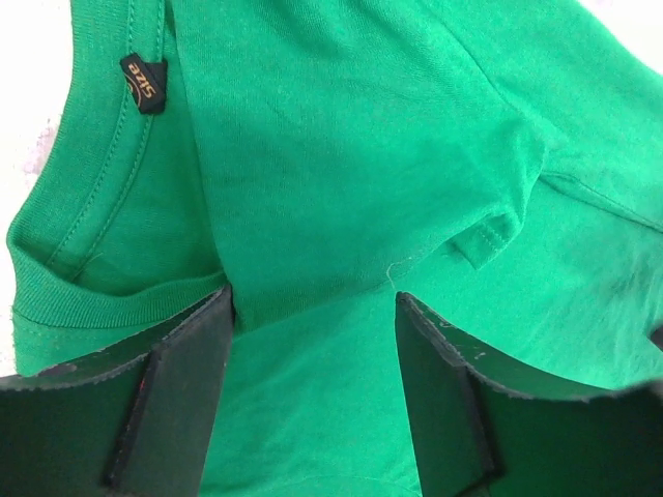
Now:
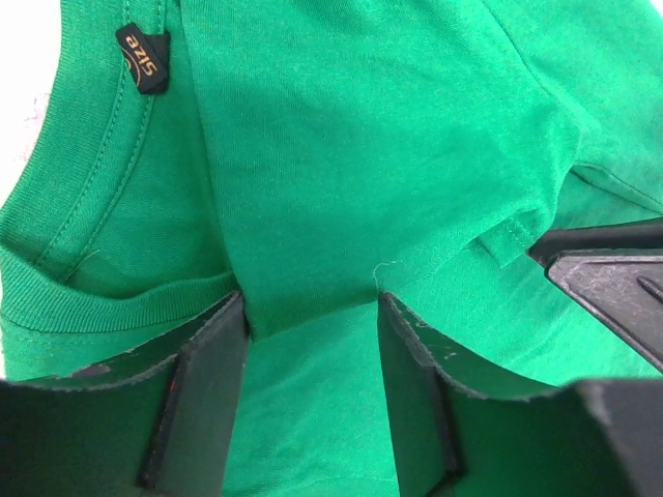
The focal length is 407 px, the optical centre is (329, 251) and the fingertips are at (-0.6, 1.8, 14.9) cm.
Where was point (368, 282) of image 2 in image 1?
[348, 278]
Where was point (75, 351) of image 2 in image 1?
[79, 345]
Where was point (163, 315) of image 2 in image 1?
[159, 311]
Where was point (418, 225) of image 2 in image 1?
[394, 228]
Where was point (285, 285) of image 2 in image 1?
[272, 281]
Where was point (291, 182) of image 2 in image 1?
[276, 191]
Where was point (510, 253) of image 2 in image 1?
[484, 256]
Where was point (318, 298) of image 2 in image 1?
[303, 293]
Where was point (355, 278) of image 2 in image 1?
[337, 274]
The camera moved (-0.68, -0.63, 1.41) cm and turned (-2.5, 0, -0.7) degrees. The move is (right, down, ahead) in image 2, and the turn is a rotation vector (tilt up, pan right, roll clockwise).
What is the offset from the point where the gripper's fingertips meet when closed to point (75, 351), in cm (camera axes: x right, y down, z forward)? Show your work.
In image 1: (79, 345)
Lens distortion: small
Corrected for the turn = (79, 345) rotated by (2.5, 0, 0.7) degrees = (80, 323)
Disparity in y = 323 - 351 = -28 px
Pixels from centre = 323 - 251 = 72 px
Depth = (focal length × move down - pixels from centre × move ahead) / disparity = (407 × (-0.63) - 72 × 1.41) / (-28) = (-256.41 - 101.52) / (-28) = -357.93 / (-28) = 12.8 cm
Right of the camera = (x - centre x) × depth / focal length = (75 - 329) × 12.8 / 407 = -8.0 cm
Down from the camera = (y - centre y) × depth / focal length = (351 - 251) × 12.8 / 407 = 3.1 cm
From the fingertips = (right, down, depth) - fingertips = (-8.0, 3.1, 12.8) - (-0.6, 1.8, 14.9) = (-7.4, 1.3, -2.1) cm
Between the fingers? no
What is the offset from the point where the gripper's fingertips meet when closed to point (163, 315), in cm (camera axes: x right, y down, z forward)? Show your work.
In image 1: (159, 311)
Lens distortion: small
Corrected for the turn = (159, 311) rotated by (2.5, 0, 0.7) degrees = (159, 291)
Disparity in y = 291 - 315 = -24 px
Pixels from centre = 291 - 251 = 40 px
Depth = (focal length × move down - pixels from centre × move ahead) / disparity = (407 × (-0.63) - 40 × 1.41) / (-24) = (-256.41 - 56.4) / (-24) = -312.81 / (-24) = 13.0 cm
Right of the camera = (x - centre x) × depth / focal length = (163 - 329) × 13.0 / 407 = -5.3 cm
Down from the camera = (y - centre y) × depth / focal length = (315 - 251) × 13.0 / 407 = 2.0 cm
From the fingertips = (right, down, depth) - fingertips = (-5.3, 2.0, 13.0) - (-0.6, 1.8, 14.9) = (-4.7, 0.2, -1.9) cm
Between the fingers? maybe
